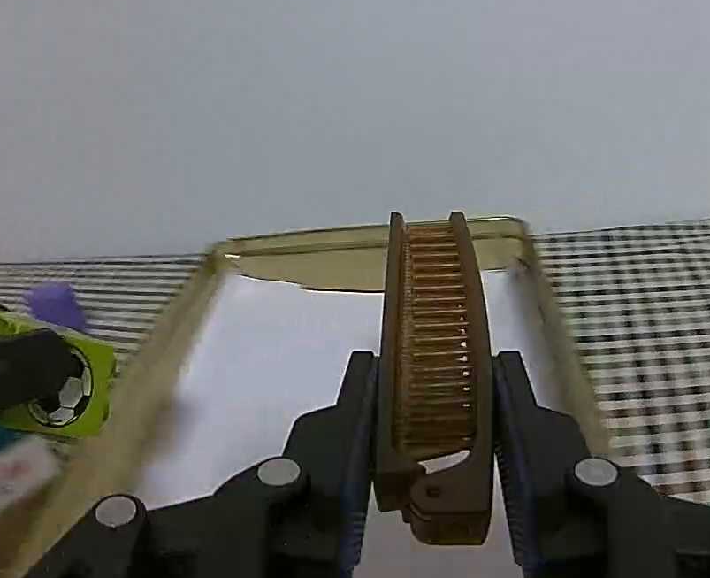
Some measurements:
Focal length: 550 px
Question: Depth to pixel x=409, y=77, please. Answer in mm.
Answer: 352 mm.

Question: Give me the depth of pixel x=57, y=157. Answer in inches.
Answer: 16.7 in.

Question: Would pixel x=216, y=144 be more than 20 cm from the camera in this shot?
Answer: Yes.

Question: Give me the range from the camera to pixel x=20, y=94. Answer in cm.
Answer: 39.8 cm.

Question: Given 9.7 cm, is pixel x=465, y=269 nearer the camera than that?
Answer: No.

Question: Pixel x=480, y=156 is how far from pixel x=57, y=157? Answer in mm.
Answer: 361 mm.

